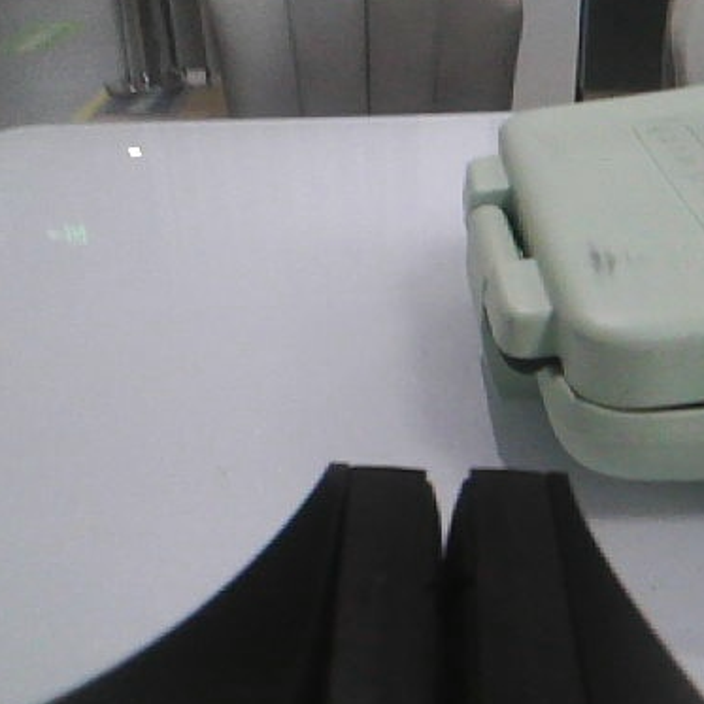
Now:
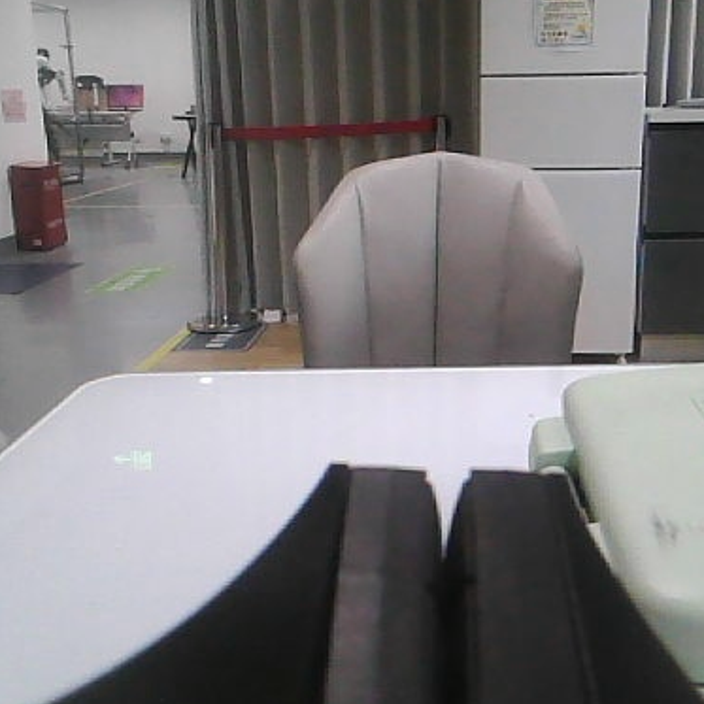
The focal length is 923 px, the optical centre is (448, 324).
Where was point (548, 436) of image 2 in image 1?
[483, 176]
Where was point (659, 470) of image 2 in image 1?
[596, 203]
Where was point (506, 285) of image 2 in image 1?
[441, 31]
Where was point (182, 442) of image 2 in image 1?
[93, 197]
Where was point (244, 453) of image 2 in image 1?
[161, 208]
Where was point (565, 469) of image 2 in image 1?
[498, 208]
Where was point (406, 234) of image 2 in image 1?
out of view
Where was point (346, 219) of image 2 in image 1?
out of view
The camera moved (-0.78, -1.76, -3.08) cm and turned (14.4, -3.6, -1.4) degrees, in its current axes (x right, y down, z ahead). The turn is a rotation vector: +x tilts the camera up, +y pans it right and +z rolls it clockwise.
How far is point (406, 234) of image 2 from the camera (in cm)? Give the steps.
In image 1: out of view, so can't triangulate
Estimated depth ≈ 165.2 cm
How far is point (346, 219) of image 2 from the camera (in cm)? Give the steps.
In image 1: out of view, so can't triangulate
Estimated depth ≈ 161.3 cm
